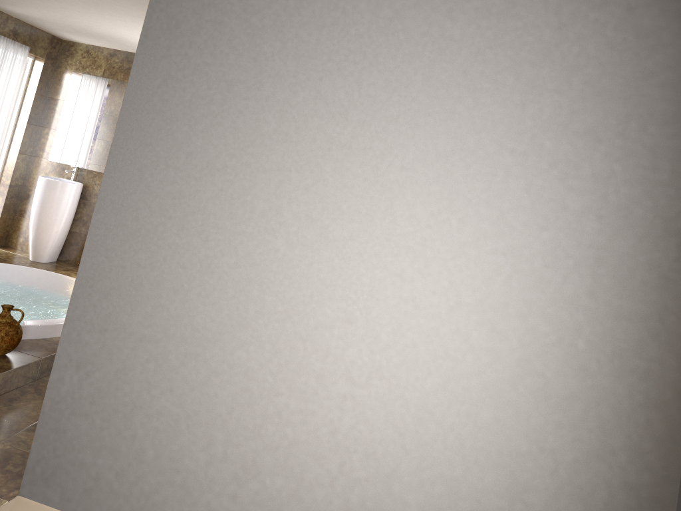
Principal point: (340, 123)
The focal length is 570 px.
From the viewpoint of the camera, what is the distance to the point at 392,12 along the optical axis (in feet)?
7.61

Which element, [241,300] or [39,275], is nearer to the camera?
[241,300]

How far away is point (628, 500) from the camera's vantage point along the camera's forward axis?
6.33 feet

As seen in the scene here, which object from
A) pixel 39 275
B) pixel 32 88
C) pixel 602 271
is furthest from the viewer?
pixel 32 88

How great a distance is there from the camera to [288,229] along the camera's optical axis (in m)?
2.26

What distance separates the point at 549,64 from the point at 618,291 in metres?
0.85

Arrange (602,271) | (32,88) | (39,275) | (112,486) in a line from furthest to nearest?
(32,88) > (39,275) > (112,486) > (602,271)

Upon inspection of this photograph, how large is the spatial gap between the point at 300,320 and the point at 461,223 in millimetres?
716

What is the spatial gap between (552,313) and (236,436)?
1261mm

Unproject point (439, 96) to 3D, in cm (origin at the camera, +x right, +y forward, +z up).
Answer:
(38, 224, 11)

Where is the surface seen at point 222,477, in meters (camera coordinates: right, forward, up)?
(-0.44, 2.15, -1.33)

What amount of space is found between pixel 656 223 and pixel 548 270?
414mm

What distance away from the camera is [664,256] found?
2023mm

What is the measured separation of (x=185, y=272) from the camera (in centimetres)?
230

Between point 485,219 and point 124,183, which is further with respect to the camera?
point 124,183

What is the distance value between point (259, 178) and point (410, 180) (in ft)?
1.98

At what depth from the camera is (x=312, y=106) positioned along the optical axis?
2.31 metres

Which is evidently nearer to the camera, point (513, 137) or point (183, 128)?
point (513, 137)

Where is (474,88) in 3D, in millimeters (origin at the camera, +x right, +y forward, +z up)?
(518, 2220, 133)

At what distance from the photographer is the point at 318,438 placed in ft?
6.95

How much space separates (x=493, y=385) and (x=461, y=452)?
258mm

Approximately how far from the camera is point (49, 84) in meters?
6.84

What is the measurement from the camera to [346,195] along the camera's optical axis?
7.34 ft
